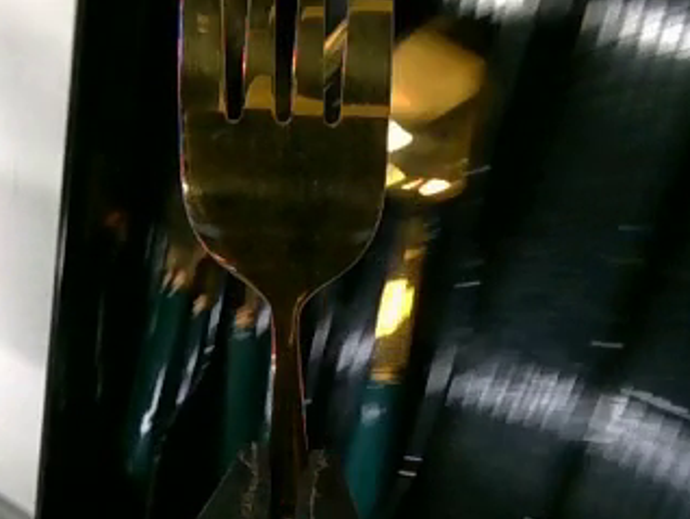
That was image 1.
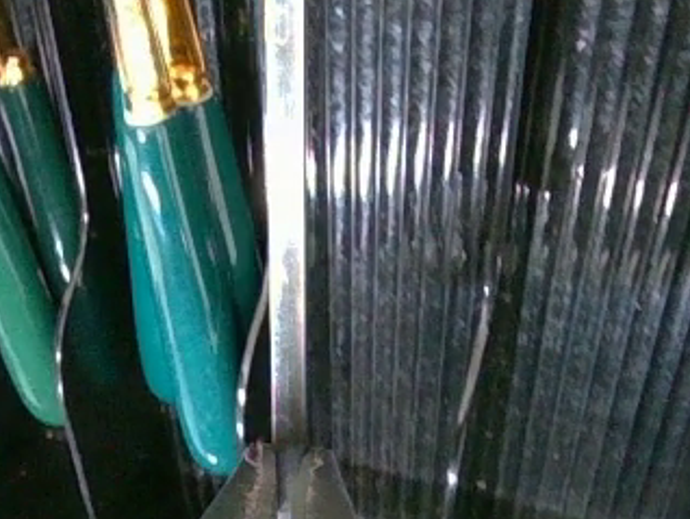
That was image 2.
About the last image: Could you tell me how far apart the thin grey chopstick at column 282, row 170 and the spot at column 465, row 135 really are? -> 1.9 inches
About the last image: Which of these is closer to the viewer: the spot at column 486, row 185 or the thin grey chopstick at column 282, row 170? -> the thin grey chopstick at column 282, row 170
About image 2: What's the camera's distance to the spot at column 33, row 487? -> 8.9 inches
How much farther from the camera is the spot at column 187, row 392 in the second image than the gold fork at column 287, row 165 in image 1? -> 2.1 inches
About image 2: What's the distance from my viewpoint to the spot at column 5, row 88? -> 6.7 inches
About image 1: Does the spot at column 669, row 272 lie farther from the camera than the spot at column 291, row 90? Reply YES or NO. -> YES
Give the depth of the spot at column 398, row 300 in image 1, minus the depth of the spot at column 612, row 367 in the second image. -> 3.4 inches
